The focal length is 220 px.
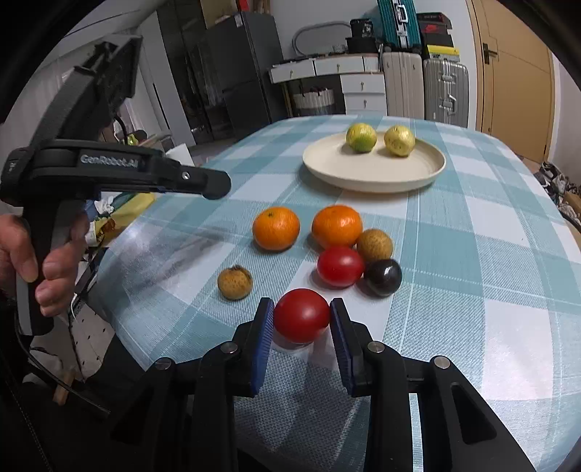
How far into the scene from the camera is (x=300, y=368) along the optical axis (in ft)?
0.398

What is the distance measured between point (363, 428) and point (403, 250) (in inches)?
5.42

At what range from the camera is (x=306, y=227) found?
0.216m

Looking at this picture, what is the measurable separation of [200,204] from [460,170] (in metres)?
0.389

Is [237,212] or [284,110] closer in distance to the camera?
[237,212]

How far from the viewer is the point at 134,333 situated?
0.507ft

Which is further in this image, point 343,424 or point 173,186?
point 173,186

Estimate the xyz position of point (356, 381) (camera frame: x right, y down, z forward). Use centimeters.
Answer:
(1.8, 4.2, 6.2)

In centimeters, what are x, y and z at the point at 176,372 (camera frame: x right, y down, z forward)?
(-4.4, 4.2, 6.1)

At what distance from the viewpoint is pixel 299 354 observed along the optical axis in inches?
5.04

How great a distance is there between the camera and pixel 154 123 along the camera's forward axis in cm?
240.7

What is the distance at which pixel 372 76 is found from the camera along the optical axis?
1214 millimetres

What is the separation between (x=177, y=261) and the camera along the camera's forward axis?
0.216 metres

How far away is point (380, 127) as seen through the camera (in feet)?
1.434

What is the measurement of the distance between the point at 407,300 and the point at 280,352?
0.303 feet

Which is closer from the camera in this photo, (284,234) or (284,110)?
(284,234)

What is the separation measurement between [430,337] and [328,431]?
0.274ft
